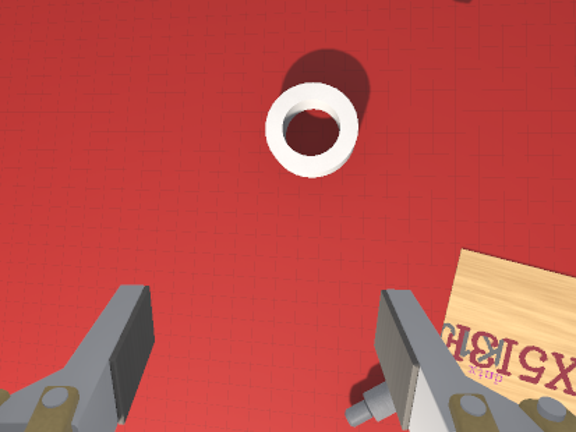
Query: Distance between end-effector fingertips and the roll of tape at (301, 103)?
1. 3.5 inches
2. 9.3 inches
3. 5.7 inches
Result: 3
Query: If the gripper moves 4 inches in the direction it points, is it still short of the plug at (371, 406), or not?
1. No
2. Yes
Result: 1
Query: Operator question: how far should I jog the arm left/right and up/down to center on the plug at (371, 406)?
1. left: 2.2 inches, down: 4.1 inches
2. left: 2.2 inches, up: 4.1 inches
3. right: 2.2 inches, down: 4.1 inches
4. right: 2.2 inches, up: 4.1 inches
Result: 3
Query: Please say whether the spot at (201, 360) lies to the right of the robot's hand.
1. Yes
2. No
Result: 2
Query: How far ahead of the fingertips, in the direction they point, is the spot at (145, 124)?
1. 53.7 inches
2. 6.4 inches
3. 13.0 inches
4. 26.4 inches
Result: 2
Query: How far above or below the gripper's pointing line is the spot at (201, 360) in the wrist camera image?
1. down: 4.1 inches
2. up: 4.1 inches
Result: 1
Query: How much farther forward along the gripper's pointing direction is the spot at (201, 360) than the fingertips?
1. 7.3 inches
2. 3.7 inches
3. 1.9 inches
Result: 2
